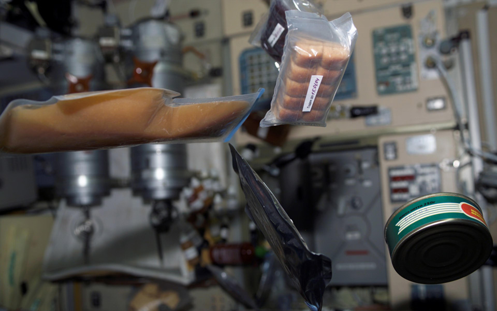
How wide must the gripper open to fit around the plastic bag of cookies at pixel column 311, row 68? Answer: Close to 0.065 m.
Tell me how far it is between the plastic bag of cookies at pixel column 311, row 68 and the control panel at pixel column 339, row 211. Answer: Close to 0.536 m.
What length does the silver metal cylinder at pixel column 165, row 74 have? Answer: Approximately 0.349 m.
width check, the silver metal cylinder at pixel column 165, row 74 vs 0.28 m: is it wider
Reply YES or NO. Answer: NO
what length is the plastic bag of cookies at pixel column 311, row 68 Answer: My estimate is 0.129 m.
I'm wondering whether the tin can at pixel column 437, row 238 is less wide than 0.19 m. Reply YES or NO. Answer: YES
